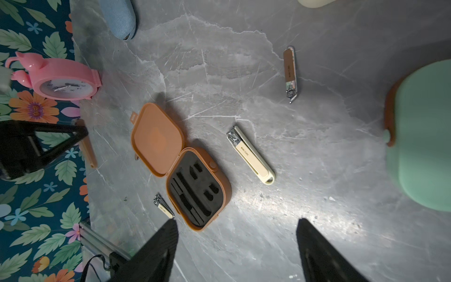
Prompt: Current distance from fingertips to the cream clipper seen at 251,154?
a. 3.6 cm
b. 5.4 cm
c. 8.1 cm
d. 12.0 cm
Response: d

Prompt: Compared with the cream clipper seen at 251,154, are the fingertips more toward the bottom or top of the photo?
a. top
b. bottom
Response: b

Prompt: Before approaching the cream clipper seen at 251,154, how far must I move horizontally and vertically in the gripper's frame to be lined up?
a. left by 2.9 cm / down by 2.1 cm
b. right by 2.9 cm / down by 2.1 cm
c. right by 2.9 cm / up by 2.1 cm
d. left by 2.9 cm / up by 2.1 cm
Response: b

